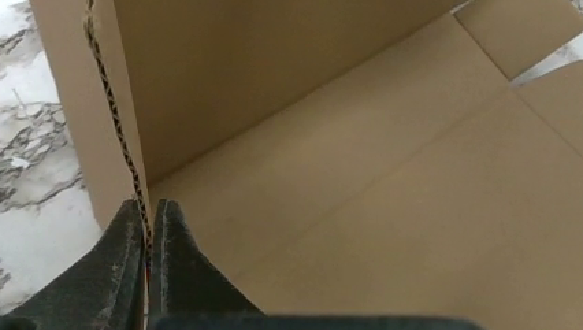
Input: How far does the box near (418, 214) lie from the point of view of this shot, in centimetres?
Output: 32.2 centimetres
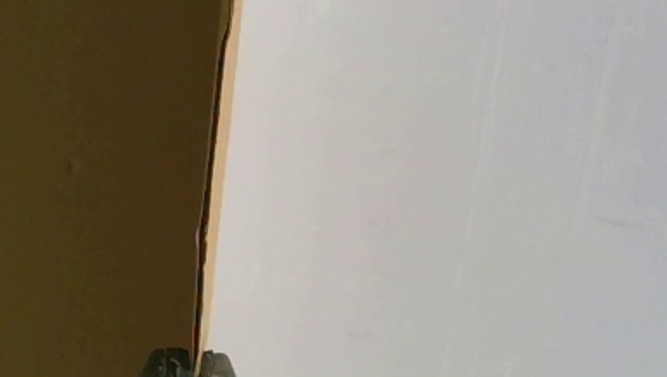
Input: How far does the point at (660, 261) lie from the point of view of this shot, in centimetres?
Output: 50.1 centimetres
